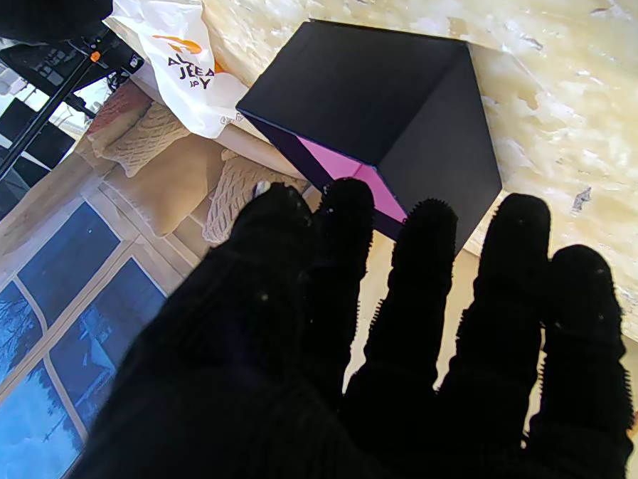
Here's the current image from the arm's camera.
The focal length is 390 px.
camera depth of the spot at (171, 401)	5.6 centimetres
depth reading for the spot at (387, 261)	54.2 centimetres
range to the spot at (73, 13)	34.6 centimetres
